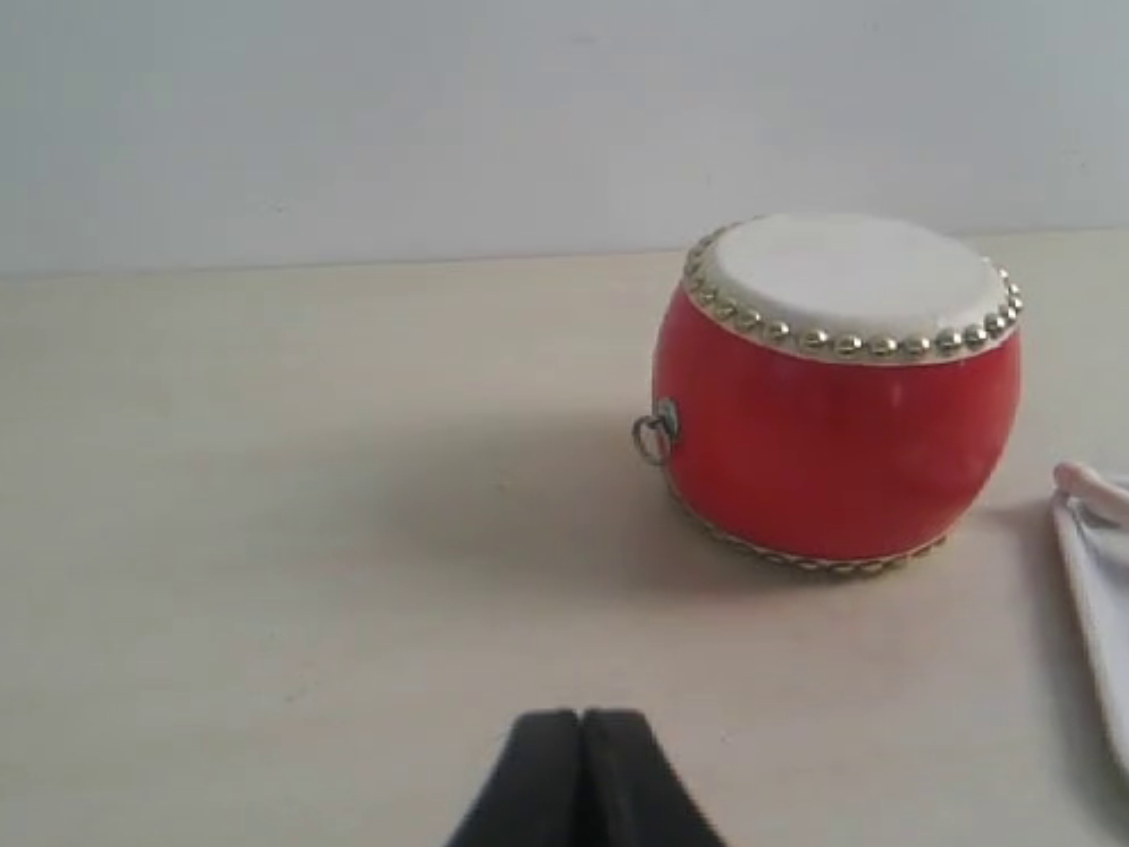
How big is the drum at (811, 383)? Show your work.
Actual size: about 13.2 cm
Edge pixels: (658, 343), (1007, 435)
Apparent size = sqrt((1007 - 658)^2 + (435 - 343)^2) = 361 px
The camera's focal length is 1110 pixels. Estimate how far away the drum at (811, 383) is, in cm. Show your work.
Depth = focal length * actual size / apparent size = 1110 * 13.2 / 361 = 40.6 cm
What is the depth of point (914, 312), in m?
0.380
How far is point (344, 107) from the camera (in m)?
0.608
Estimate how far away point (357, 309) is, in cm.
61.0
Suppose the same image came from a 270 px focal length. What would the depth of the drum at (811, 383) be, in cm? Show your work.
Depth = focal length * actual size / apparent size = 270 * 13.2 / 361 = 9.9 cm
